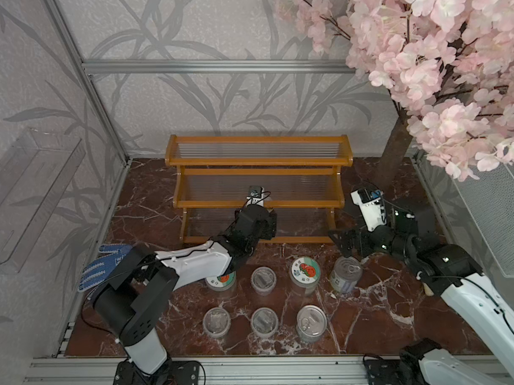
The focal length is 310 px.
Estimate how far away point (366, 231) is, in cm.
65.6
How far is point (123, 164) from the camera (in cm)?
125.9
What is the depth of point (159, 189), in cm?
114.0
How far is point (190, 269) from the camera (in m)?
0.534
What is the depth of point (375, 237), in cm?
64.7
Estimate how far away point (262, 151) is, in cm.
123.2
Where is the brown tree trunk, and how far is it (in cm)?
(388, 169), 91.5 cm
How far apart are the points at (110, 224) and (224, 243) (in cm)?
56.6
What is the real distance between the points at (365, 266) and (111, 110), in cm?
99.8
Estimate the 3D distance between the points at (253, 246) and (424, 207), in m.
0.371
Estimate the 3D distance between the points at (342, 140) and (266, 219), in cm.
34.1
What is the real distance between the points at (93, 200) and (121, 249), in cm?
23.0
